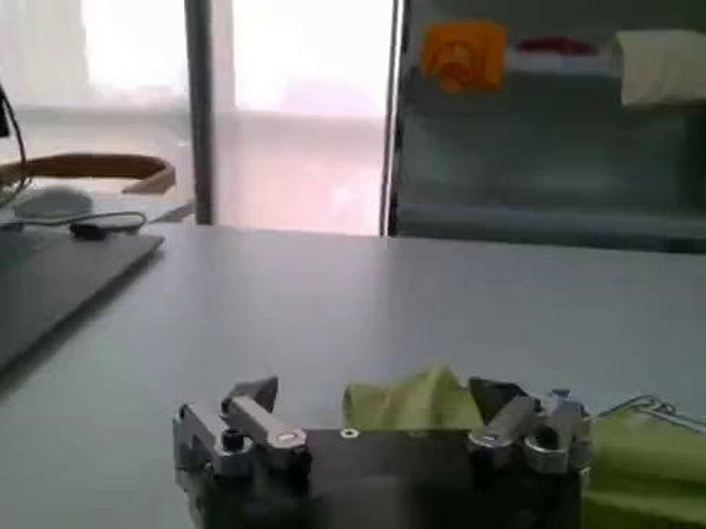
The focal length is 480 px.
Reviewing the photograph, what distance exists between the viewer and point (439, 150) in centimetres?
149.2

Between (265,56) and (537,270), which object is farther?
(265,56)

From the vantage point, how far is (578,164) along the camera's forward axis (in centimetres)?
148.6

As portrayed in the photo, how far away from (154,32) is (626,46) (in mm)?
1494

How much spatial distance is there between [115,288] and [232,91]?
57.08 inches

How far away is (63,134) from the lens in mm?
1812

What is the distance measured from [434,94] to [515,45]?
276 millimetres

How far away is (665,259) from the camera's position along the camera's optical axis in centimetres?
60.5

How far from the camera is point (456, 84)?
1.080m

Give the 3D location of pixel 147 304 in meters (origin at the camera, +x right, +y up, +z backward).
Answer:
(-0.172, -0.033, -0.394)

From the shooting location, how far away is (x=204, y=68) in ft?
5.522

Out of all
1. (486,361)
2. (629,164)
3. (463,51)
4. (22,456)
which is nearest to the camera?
(22,456)

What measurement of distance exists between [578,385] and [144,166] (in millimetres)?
1724

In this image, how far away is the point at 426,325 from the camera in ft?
1.252

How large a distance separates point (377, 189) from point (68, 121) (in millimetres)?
1211

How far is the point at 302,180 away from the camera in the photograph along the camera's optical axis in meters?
1.772

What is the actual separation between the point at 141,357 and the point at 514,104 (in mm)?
1403

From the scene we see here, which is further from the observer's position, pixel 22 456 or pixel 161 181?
pixel 161 181

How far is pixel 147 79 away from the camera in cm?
173.0

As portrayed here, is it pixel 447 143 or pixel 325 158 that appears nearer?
pixel 447 143

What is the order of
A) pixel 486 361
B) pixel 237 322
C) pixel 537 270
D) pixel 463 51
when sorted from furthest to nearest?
pixel 463 51 → pixel 537 270 → pixel 237 322 → pixel 486 361

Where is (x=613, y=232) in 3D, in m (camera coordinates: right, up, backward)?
(0.617, 0.076, -1.128)

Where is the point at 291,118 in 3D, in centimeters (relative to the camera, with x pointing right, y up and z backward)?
(-22.3, 52.5, -171.2)
